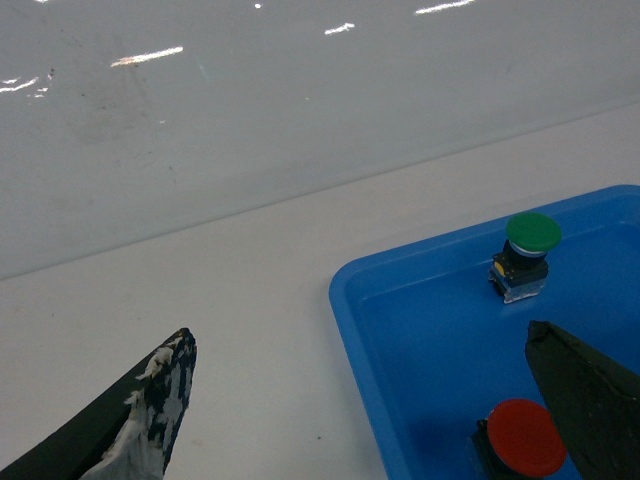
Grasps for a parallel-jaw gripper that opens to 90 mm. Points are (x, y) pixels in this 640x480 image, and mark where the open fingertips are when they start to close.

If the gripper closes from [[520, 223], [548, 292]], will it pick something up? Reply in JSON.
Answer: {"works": true}

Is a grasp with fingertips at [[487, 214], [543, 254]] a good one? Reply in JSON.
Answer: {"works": false, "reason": "finger_hits_object"}

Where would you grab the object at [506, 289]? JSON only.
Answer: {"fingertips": [[484, 254], [566, 255]]}

